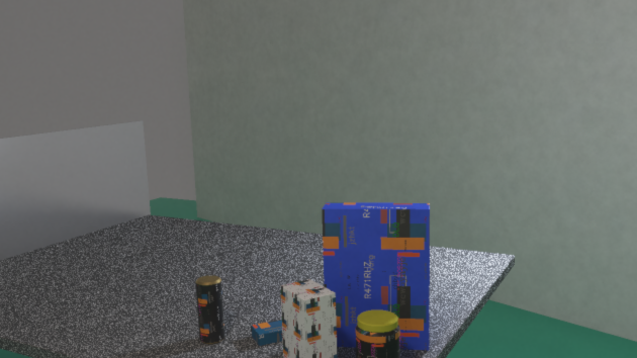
What's the 3D distance the jar at [377, 348] to the can at [210, 309]? A rough figure will do.
It's about 0.4 m.
What is the depth value of point [340, 254]? A rough figure will do.
I'd say 1.2 m.
What's the range from the camera to the box at [309, 336]? A rough figure will do.
1.1 m from the camera.
Estimate depth: the can at [210, 309]. A rough figure will do.
Somewhere near 1.3 m.
Is point [2, 293] more in the foreground than the jar at [377, 348]? True or false?
false
